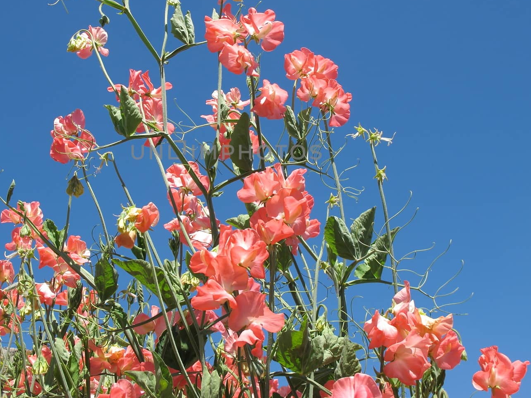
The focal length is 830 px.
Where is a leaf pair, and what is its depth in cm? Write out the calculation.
Location: (316, 351)
Opposite edges: (276, 344), (357, 358)
Size in pixels = √((357 - 276)² + (358 - 344)²) = 82 px
Actual size ≈ 7.0 cm
Depth = focal length · actual size / size in pixels = 830 · 7.0 / 82 = 70.9 cm
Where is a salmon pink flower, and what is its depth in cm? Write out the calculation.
Location: (407, 359)
Opposite edges: (395, 378), (423, 336)
Size in pixels = √((423 - 395)² + (378 - 336)²) = 50 px
Actual size ≈ 4.2 cm
Depth = focal length · actual size / size in pixels = 830 · 4.2 / 50 = 69.7 cm
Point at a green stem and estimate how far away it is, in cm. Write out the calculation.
Location: (386, 221)
Opposite edges: (372, 142), (396, 291)
Size in pixels = √((396 - 372)² + (291 - 142)²) = 151 px
Actual size ≈ 15.3 cm
Depth = focal length · actual size / size in pixels = 830 · 15.3 / 151 = 84.1 cm
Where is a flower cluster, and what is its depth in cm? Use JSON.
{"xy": [239, 27], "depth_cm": 89.8}
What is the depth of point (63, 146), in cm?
92.0
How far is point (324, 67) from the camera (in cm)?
92.6
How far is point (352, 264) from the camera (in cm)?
85.1
